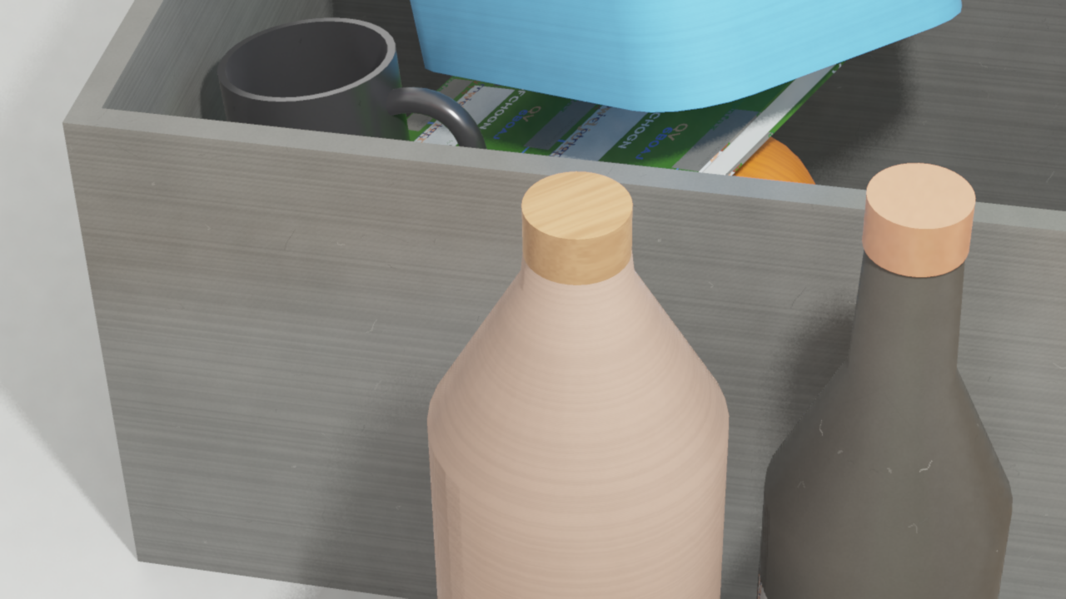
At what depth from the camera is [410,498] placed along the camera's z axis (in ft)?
3.052

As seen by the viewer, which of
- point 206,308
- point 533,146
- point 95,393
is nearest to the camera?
point 206,308

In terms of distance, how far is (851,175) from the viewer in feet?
3.774

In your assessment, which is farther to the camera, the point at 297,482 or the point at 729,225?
the point at 297,482

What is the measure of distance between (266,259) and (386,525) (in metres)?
0.133

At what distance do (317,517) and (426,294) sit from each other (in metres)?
0.131

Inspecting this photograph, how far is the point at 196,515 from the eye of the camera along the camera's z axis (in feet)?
3.152

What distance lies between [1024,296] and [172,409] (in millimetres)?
326

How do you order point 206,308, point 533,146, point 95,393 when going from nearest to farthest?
1. point 206,308
2. point 533,146
3. point 95,393

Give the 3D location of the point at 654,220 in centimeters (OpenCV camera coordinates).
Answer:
(4.1, -2.7, 82.0)

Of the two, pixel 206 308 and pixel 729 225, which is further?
pixel 206 308

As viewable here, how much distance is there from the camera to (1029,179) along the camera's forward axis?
44.55 inches

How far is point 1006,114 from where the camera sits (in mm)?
1111

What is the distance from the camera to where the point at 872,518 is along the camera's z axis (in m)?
0.713

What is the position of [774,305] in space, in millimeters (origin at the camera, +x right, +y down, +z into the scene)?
(83, 2, 834)

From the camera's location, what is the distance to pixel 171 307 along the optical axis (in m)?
0.891

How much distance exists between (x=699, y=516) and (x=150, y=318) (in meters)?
0.283

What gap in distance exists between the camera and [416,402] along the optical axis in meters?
0.897

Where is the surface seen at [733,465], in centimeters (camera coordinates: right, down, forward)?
(7.3, 6.1, 88.6)

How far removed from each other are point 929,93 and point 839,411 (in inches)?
16.84

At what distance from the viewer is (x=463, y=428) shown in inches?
26.95

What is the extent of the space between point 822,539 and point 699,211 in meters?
0.140

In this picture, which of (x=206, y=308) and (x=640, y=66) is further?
(x=206, y=308)
